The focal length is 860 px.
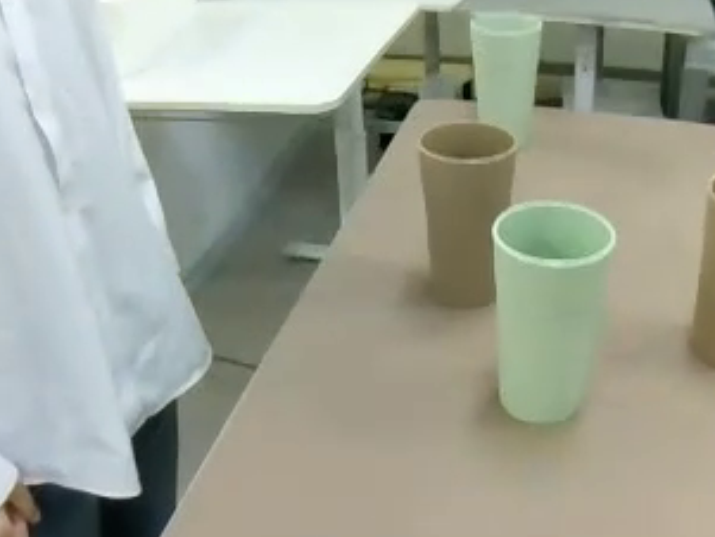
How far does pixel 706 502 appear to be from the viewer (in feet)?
1.925

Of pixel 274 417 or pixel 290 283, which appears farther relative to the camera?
pixel 290 283

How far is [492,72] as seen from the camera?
104.6cm

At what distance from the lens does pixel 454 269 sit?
0.792m

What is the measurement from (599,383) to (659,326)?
0.107 m

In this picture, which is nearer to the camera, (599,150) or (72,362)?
(72,362)

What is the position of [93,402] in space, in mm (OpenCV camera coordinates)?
(-233, 116, 729)

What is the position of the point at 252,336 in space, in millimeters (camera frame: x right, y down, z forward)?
(-280, 179, 2292)

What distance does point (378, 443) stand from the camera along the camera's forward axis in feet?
2.172

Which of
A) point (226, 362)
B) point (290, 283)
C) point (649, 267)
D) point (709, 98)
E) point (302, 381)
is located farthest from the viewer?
point (709, 98)

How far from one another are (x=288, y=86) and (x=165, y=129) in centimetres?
104.4

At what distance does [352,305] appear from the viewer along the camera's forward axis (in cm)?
82.4

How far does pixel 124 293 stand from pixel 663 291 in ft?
1.725

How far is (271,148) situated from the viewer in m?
3.037

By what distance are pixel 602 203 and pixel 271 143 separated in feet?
7.123

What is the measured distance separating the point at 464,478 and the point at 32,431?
37.7 centimetres

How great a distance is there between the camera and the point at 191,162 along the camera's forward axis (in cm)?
247.7

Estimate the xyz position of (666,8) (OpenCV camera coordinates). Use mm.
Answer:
(767, -663, 2006)

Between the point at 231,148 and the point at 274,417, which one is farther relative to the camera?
the point at 231,148

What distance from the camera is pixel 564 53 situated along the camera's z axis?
3.170m

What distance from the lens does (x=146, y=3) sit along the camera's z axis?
5.001ft

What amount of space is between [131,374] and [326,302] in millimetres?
205

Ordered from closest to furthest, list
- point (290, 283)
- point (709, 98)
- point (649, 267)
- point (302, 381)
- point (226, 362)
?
point (302, 381)
point (649, 267)
point (226, 362)
point (290, 283)
point (709, 98)
